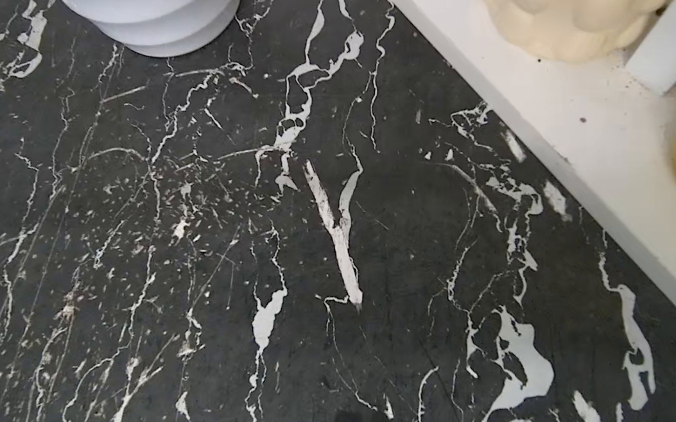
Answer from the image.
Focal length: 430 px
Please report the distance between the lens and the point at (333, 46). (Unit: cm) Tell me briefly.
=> The point at (333, 46) has a depth from the camera of 27.5 cm.
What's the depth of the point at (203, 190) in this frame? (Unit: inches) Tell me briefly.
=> In camera coordinates, the point at (203, 190) has a depth of 10.0 in.
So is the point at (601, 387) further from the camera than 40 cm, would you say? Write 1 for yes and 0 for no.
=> 0
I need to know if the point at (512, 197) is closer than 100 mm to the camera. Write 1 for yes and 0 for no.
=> 0
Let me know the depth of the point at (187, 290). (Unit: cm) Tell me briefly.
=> In this image, the depth of the point at (187, 290) is roughly 23.6 cm.
